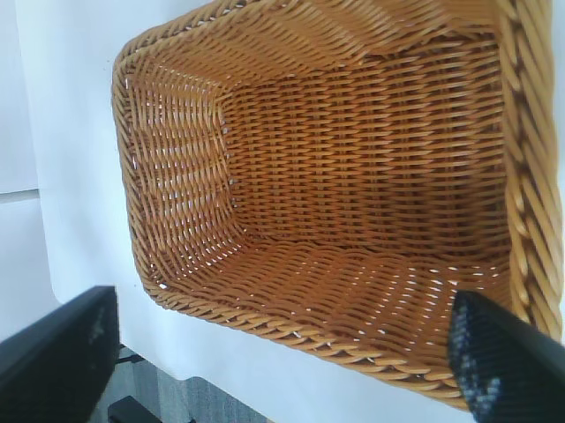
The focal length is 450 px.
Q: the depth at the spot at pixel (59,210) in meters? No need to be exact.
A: About 0.62 m.
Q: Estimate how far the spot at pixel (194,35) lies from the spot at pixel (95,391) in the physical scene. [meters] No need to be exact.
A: About 0.21 m.
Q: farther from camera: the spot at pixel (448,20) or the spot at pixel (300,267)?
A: The spot at pixel (300,267).
